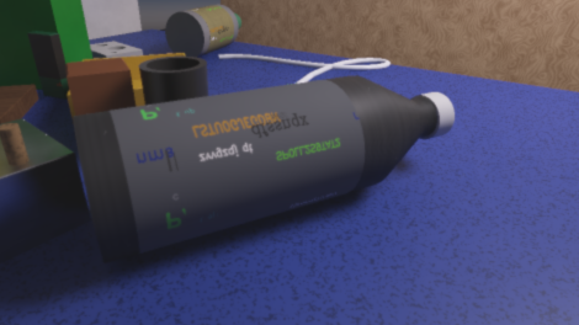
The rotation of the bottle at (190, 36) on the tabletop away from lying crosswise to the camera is 69 degrees.
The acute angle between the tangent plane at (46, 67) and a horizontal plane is 90 degrees.
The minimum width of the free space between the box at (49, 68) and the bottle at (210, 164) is 22.0 cm.
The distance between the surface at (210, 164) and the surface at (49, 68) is 30.1 cm.
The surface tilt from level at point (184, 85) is 89 degrees.
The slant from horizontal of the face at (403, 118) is 62 degrees.
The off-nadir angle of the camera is 62 degrees.
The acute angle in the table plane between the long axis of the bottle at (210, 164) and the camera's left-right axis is 29 degrees.
